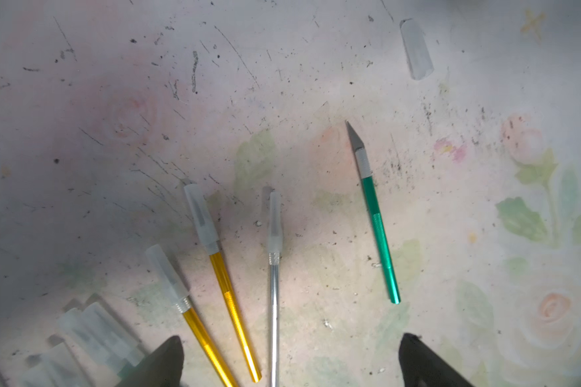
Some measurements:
(1) How much left-right adjustment before the fingers are lined up with the green carving knife located at (356,142)?
Solution: 0.048 m to the right
(2) how far do the fingers have to go forward to get to the green carving knife located at (356,142)
Solution: 0.106 m
(3) Tell me the up/down offset of the green carving knife located at (356,142) relative to the end effector's line of sight in the wrist image.
Solution: 0.055 m up
